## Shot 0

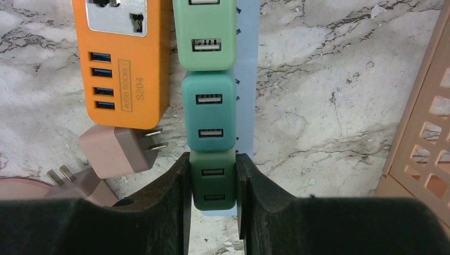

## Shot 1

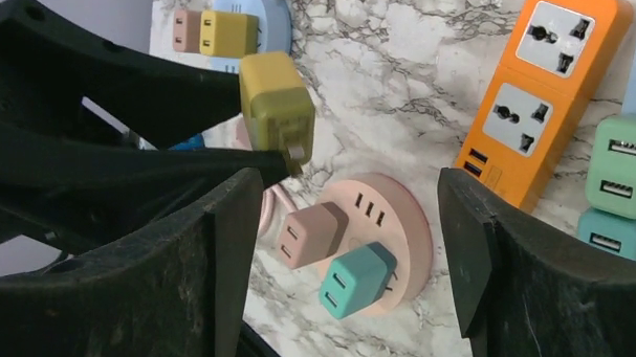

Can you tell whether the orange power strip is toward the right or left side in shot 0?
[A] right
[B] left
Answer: [B]
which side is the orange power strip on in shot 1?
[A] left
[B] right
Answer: [B]
